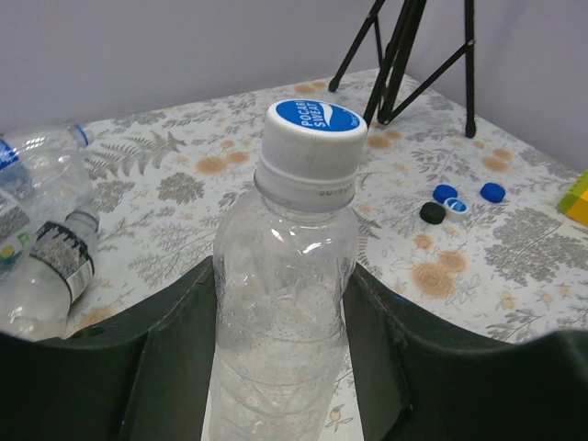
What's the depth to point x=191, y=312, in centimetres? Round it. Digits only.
10

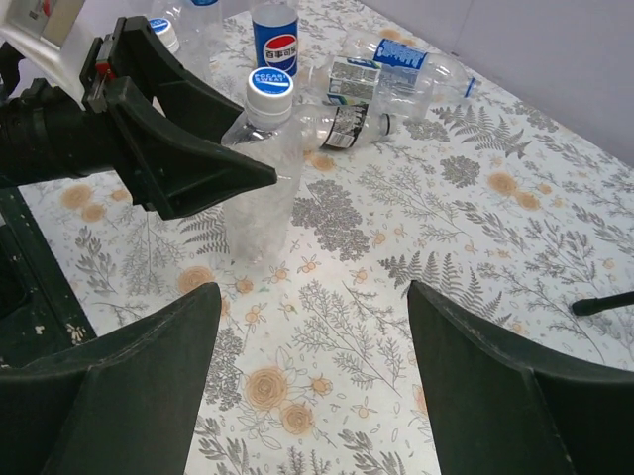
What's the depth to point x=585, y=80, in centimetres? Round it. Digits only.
57

